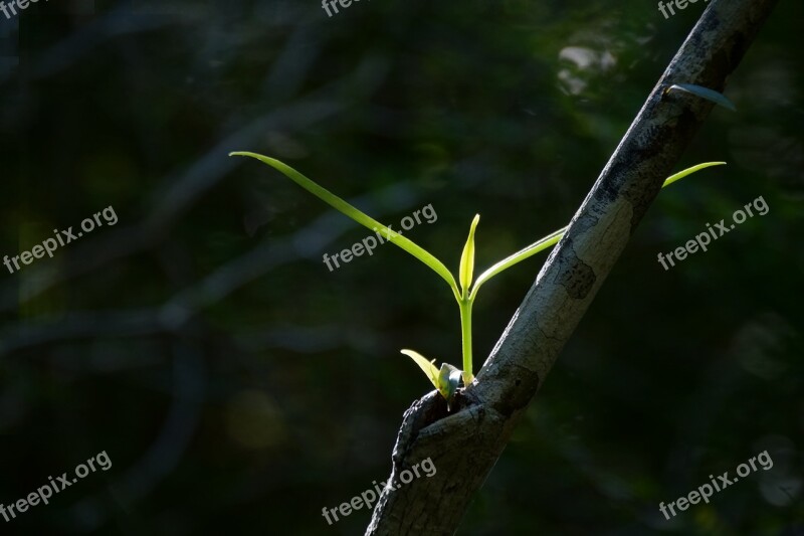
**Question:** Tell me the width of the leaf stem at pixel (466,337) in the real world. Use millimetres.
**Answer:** 3 mm.

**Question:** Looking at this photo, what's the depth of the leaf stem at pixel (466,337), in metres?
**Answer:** 0.373 m.

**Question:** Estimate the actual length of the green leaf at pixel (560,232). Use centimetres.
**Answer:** 9.2 cm.

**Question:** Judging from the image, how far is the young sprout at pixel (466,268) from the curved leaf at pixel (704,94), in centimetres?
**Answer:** 9.8 cm.

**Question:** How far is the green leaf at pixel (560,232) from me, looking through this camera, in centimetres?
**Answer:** 38.9 cm.

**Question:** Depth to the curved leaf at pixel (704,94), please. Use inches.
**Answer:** 13.8 in.

